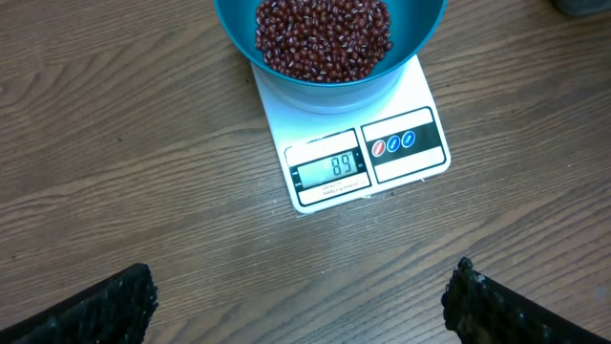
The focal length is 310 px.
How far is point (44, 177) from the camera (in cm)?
30.3
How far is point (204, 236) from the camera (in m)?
0.294
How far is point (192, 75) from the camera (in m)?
0.315
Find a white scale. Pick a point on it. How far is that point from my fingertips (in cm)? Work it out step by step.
Where the fingertips would meet: at (303, 282), depth ≈ 9.5 cm
White scale: at (355, 152), depth ≈ 28.2 cm
Forward = object depth - fingertip depth = 28.2 - 9.5 = 18.7 cm
Right of the fingertips ≈ 4.5 cm
Down from the fingertips ≈ -5.2 cm
Total distance = √(forward² + right² + down²) = √(18.7² + 4.5² + (-5.2)²) = 19.9 cm
